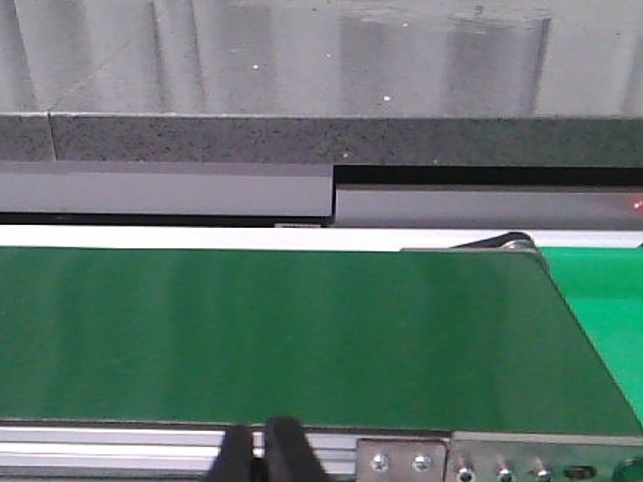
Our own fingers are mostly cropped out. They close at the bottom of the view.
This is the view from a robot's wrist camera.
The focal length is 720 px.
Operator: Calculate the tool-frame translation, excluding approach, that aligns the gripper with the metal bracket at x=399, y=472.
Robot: right: 5.1 cm and down: 9.5 cm
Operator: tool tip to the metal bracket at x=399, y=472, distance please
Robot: 17.3 cm
